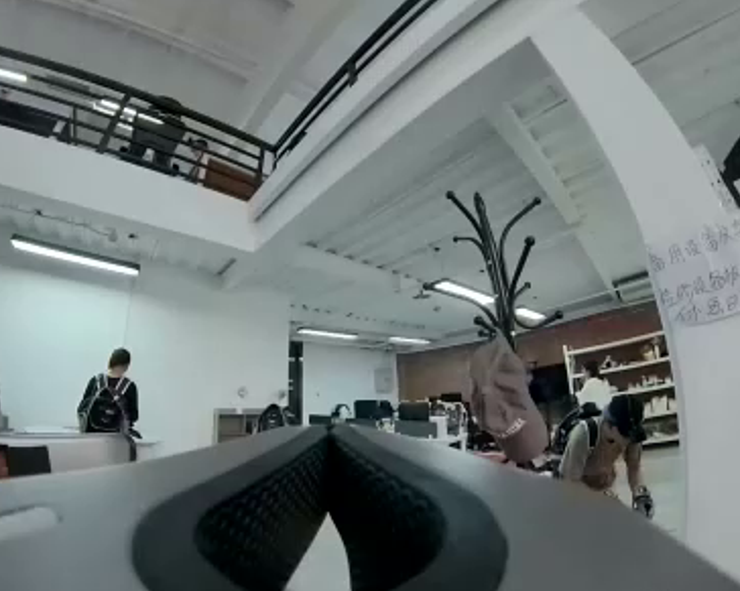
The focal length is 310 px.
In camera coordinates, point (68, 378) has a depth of 2.07 metres.
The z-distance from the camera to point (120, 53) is 2.66 metres.
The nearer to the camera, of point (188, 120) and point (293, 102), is point (188, 120).
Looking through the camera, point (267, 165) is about 2.86 metres away.
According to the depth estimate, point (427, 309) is 4.88 metres from the camera.
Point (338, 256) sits 3.06 metres from the camera.
